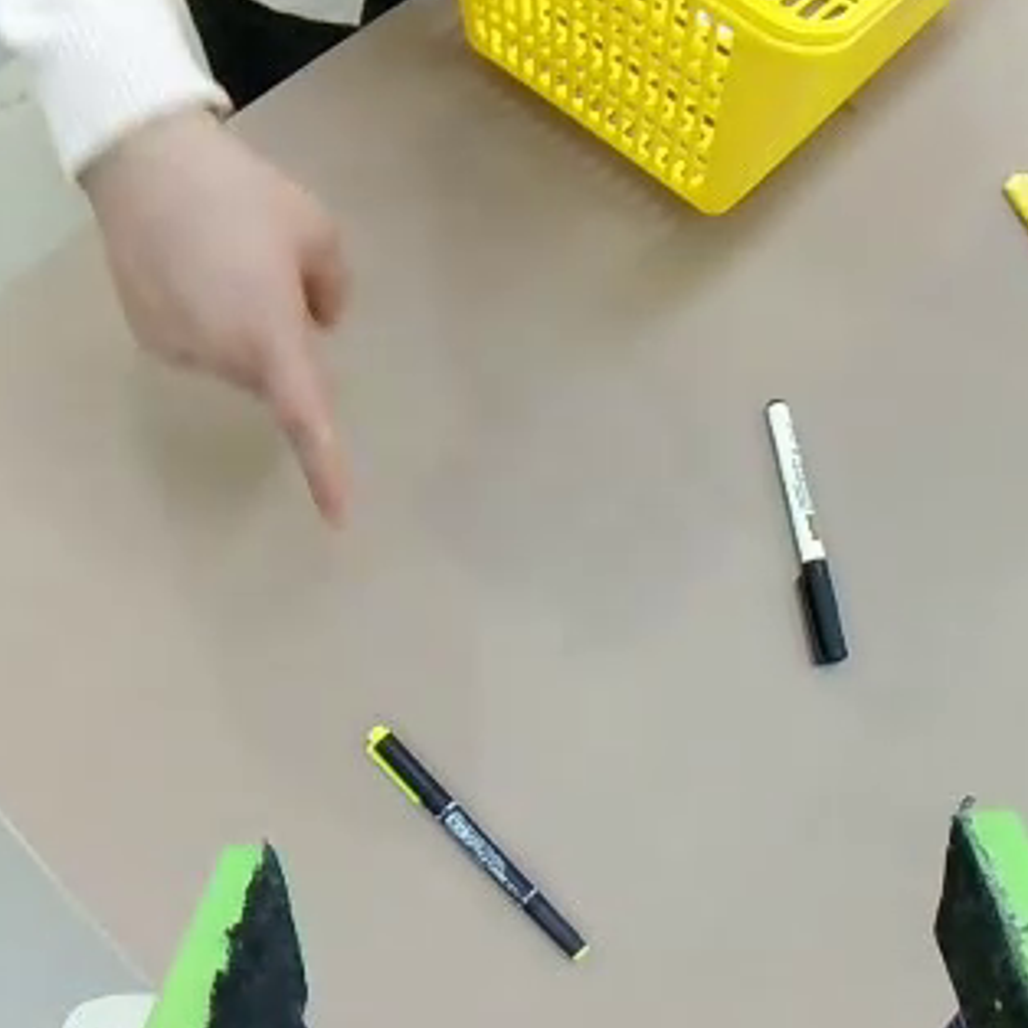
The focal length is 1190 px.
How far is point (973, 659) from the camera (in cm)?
56.0
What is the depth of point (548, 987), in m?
0.480
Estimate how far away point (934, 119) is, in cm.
69.3
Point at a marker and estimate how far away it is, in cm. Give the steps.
Position in the image: (381, 741)
Edges: (369, 733), (587, 950)
Size in the image = √((587 - 369)² + (950 - 733)²) = 308 px
Actual size ≈ 13.4 cm
Distance = focal length × actual size / size in the image = 1190 × 13.4 / 308 = 51.8 cm
